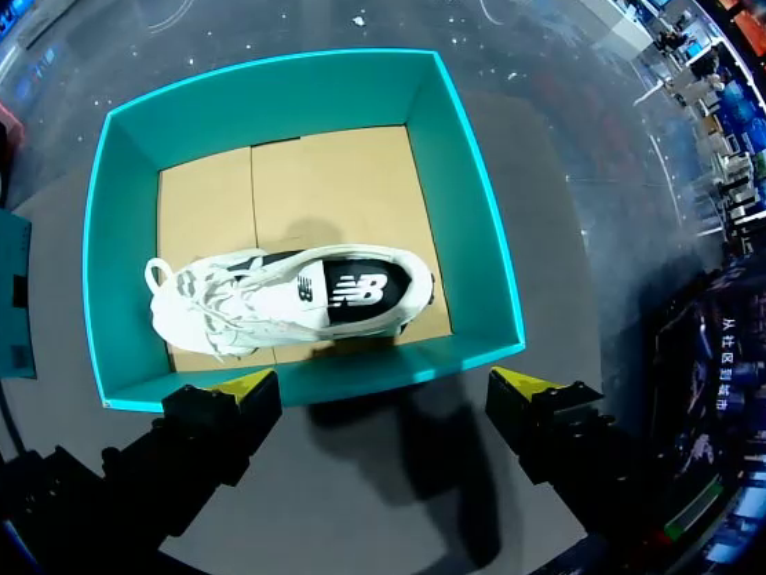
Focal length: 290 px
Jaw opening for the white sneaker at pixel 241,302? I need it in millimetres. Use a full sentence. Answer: The white sneaker at pixel 241,302 is approximately 73 mm in width.
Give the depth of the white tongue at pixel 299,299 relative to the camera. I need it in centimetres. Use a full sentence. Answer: Along the camera's viewing axis, the white tongue at pixel 299,299 is 22.1 cm out.
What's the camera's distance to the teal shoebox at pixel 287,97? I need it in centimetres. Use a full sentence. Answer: Seen from the camera, the teal shoebox at pixel 287,97 lies at a depth of 26.6 cm.
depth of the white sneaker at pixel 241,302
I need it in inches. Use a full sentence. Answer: The estimated depth of the white sneaker at pixel 241,302 from the camera is 9.0 in.
